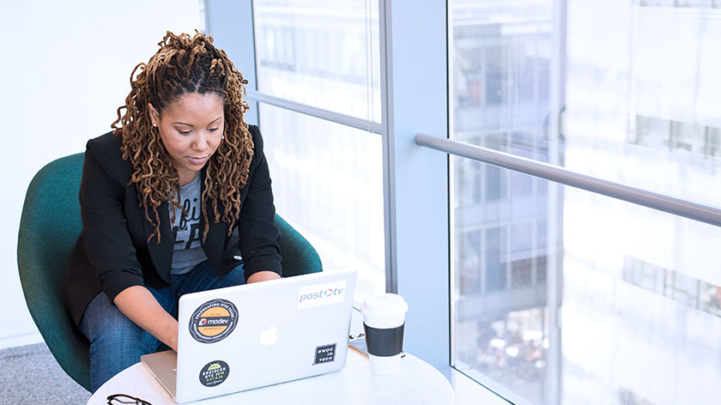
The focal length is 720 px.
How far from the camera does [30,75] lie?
2.78 meters

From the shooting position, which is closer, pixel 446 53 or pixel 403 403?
pixel 403 403

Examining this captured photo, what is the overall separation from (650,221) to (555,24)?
0.53 meters

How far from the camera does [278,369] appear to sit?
127 centimetres

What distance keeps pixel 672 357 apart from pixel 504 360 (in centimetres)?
58

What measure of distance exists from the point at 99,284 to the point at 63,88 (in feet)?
4.70

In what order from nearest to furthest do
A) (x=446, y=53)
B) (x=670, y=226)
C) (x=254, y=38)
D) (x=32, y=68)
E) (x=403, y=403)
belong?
(x=403, y=403) < (x=670, y=226) < (x=446, y=53) < (x=32, y=68) < (x=254, y=38)

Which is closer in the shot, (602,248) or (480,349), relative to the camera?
(602,248)

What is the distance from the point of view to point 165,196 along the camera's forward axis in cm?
166

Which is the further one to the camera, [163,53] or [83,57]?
[83,57]

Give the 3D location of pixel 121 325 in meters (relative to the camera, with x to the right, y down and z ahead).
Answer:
(-0.53, 0.27, 1.60)

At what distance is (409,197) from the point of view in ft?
6.79

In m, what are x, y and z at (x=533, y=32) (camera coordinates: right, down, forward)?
(0.44, -0.43, 1.85)

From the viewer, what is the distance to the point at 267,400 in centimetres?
123

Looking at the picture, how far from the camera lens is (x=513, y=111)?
194cm

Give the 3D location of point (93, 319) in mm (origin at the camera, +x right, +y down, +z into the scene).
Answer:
(-606, 266, 1641)

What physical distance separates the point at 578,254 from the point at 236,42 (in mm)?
2011

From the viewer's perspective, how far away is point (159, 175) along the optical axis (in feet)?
5.39

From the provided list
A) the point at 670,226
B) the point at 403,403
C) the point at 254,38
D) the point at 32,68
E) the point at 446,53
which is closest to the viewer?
the point at 403,403

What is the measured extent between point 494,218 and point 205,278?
82cm

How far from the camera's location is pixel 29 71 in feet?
9.10

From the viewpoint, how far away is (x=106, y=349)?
1.56 metres

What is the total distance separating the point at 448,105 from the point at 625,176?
23.8 inches
